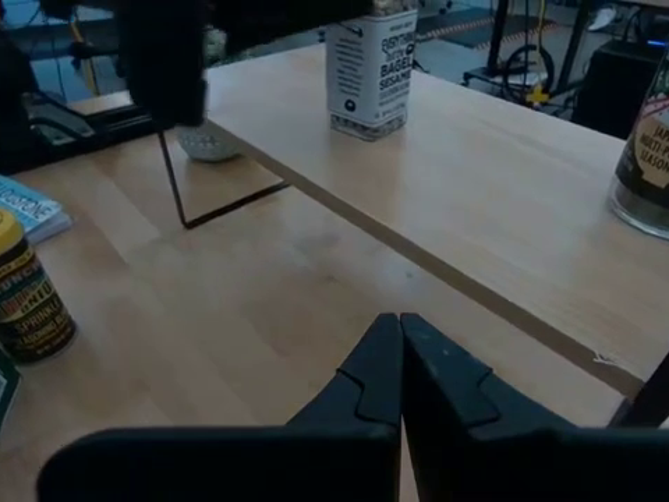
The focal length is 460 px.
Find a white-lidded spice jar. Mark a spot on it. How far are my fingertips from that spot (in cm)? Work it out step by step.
Where the fingertips would meet: pixel (401, 330), depth ≈ 10.9 cm
White-lidded spice jar: pixel (370, 42), depth ≈ 24.8 cm
Ahead = object depth − fingertip depth = 24.8 − 10.9 = 13.9 cm
Right of the fingertips ≈ -0.3 cm
Down from the fingertips ≈ -13.3 cm
Distance = √(ahead² + right² + down²) = √(13.9² + (-0.3)² + (-13.3)²) = 19.2 cm
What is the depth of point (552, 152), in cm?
29.9
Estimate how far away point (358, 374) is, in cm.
7.2
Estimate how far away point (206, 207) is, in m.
0.495
